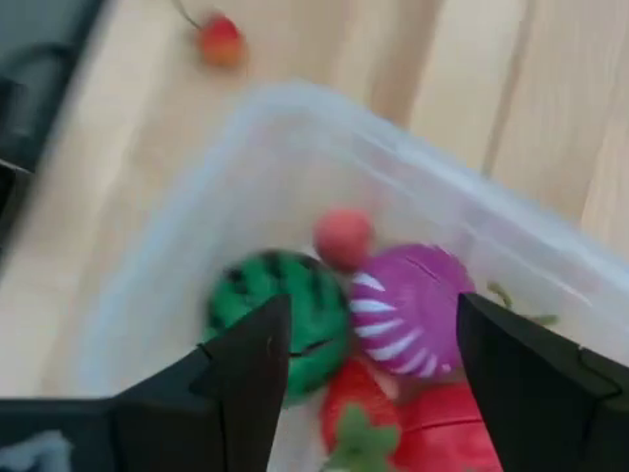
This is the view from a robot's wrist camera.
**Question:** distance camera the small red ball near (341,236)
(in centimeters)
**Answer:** 18cm

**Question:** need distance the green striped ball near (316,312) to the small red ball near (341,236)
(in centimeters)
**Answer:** 4cm

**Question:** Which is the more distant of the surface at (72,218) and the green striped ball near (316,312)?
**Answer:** The surface at (72,218)

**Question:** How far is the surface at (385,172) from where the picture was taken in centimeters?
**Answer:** 21cm

